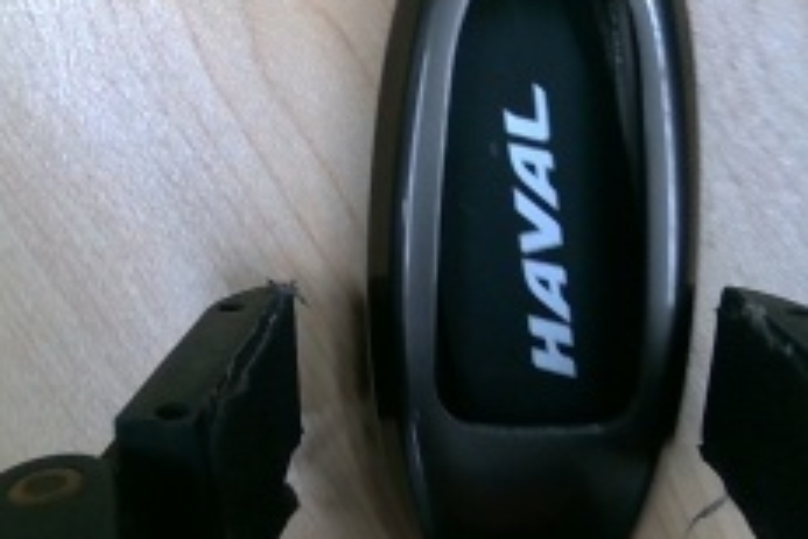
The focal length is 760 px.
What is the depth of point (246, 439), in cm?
7.7
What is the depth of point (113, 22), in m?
0.102
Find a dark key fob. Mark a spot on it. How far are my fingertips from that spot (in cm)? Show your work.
Where the fingertips would meet: pixel (502, 373), depth ~ 11.2 cm
Dark key fob: pixel (533, 183), depth ~ 9.5 cm
Ahead = object depth - fingertip depth = 9.5 - 11.2 = -1.7 cm
Right of the fingertips ~ 0.2 cm
Down from the fingertips ~ -2.5 cm
Straight-line distance = sqrt(ahead**2 + right**2 + down**2) = sqrt((-1.7)**2 + 0.2**2 + (-2.5)**2) = 3.0 cm
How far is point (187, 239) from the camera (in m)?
0.109
